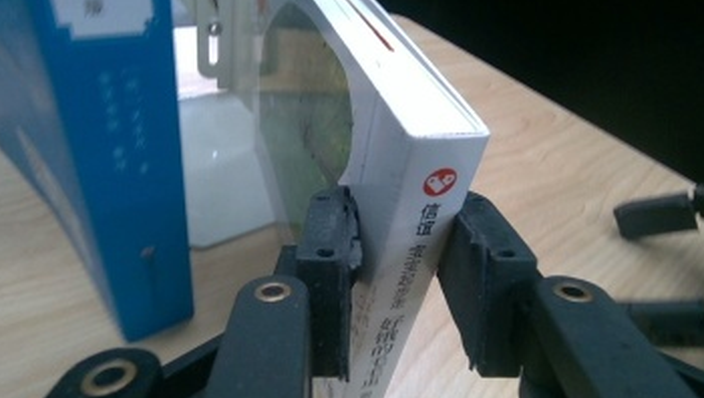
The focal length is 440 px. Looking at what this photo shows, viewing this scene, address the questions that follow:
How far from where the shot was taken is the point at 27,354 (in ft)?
0.514

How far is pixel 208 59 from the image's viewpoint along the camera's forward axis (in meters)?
0.299

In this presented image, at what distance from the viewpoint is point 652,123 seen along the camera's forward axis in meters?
0.763

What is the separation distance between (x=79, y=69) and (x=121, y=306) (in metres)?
0.088

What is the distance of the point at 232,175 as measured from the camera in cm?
24.9

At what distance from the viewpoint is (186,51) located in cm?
35.7

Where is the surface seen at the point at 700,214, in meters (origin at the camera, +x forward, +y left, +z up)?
(0.251, -0.202, -0.009)

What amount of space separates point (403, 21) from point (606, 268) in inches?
15.11

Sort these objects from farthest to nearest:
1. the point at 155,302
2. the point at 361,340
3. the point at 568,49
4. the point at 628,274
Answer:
1. the point at 568,49
2. the point at 628,274
3. the point at 155,302
4. the point at 361,340

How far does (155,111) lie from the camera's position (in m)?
0.114

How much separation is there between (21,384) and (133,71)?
4.79 inches

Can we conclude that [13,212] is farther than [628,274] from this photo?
No

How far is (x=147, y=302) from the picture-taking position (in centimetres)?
15.8

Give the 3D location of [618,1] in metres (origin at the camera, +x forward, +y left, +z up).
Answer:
(0.800, -0.491, 0.366)

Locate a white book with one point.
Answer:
(407, 200)

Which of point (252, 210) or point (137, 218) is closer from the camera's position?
point (137, 218)

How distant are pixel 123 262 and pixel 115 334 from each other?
0.157ft

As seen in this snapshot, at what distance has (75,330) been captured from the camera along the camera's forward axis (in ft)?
0.547
